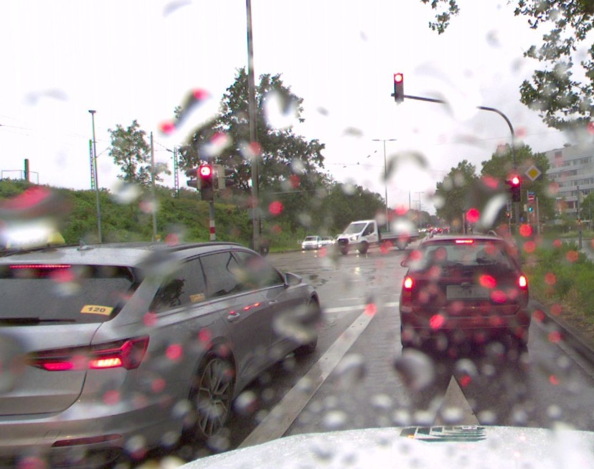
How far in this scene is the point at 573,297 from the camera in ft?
27.4

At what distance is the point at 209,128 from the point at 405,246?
201 feet

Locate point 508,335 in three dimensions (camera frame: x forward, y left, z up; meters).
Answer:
(5.91, -2.57, -1.23)

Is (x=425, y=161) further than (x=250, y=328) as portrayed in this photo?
No

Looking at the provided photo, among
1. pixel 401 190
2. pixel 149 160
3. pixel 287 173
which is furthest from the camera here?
pixel 287 173

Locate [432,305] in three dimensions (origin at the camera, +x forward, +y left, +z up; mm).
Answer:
(5979, -1625, -836)

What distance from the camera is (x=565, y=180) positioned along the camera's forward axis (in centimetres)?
659

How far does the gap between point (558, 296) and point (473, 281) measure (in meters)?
3.90

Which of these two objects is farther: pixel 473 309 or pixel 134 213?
pixel 134 213

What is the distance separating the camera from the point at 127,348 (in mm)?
3369

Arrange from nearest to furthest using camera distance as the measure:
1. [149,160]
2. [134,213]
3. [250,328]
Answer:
[250,328]
[149,160]
[134,213]

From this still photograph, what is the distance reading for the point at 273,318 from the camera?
5.45 m

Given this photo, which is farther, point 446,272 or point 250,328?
point 250,328

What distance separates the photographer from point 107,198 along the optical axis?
54703mm

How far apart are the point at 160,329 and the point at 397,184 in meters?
3.38

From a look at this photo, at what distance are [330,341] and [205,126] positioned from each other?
6068cm

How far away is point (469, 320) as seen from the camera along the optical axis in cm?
578

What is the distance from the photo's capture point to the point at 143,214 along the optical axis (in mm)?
55609

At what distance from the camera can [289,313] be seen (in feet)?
19.1

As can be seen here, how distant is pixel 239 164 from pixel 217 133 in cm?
638

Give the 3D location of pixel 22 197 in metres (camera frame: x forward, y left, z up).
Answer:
(43.01, 18.10, 2.61)

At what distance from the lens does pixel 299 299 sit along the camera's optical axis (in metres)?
6.27

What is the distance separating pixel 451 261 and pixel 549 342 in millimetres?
2098
